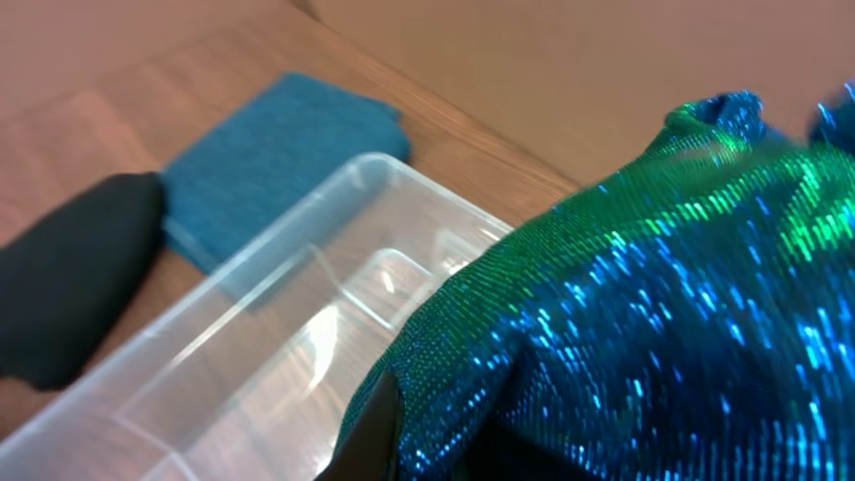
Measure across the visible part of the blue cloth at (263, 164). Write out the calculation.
True size ≈ 28.4 cm
Endpoints: (164, 223), (374, 100)
Size in the image = sqrt((374 - 164)^2 + (223 - 100)^2) = 243 px
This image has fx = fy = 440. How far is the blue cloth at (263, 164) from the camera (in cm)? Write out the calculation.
Depth = focal length * true size / size in the image = 440 * 28.4 / 243 = 51.4 cm
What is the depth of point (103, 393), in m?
0.31
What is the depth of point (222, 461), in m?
0.37
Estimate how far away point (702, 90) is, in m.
0.37
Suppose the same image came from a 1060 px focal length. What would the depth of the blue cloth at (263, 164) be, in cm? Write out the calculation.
Depth = focal length * true size / size in the image = 1060 * 28.4 / 243 = 123.9 cm
